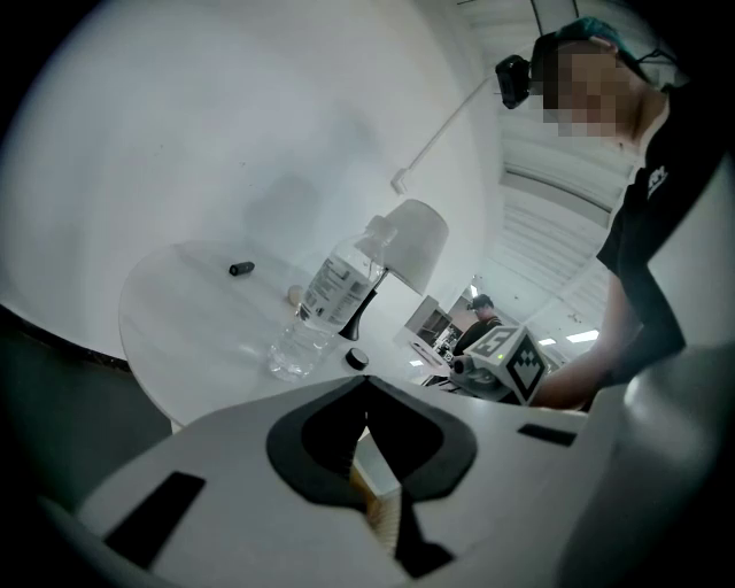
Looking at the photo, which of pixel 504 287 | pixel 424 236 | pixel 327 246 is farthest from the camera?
pixel 504 287

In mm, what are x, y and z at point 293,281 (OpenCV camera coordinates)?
(-229, -37, 518)

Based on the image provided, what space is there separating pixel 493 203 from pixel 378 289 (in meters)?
1.625

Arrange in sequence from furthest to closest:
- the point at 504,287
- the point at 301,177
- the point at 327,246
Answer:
the point at 504,287 > the point at 327,246 > the point at 301,177

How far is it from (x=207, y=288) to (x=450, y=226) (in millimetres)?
1388

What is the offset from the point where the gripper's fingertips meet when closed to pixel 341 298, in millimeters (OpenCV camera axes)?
(-34, -49, 67)

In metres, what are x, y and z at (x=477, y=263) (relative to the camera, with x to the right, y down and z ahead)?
(1.439, -0.392, 2.019)

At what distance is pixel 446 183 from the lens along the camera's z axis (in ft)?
2.949

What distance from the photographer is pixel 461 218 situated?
3.953ft

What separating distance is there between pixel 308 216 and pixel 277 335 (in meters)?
0.476

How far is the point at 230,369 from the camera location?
0.158 metres

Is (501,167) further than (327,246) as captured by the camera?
Yes

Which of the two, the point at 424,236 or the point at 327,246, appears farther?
the point at 327,246

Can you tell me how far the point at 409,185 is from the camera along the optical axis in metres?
0.722

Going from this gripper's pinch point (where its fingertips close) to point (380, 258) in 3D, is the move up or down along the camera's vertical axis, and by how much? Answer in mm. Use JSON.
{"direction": "up", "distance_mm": 92}

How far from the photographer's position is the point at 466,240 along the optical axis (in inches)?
57.95

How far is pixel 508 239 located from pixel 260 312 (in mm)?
3217

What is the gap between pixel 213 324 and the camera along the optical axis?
0.188m

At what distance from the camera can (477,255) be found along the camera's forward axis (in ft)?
6.125

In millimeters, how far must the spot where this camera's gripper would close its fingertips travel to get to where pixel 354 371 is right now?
236

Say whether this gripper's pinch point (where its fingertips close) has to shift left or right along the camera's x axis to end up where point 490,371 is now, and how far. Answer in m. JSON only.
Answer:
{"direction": "right", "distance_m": 0.124}

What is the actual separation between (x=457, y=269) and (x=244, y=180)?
6.008ft

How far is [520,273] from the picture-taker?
2.639 metres

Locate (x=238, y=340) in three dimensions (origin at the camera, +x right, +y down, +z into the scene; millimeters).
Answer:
(-175, 64, 201)

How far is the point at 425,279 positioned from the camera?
0.377 metres

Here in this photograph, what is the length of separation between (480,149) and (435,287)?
3.951 feet

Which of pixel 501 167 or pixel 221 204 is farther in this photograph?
pixel 501 167
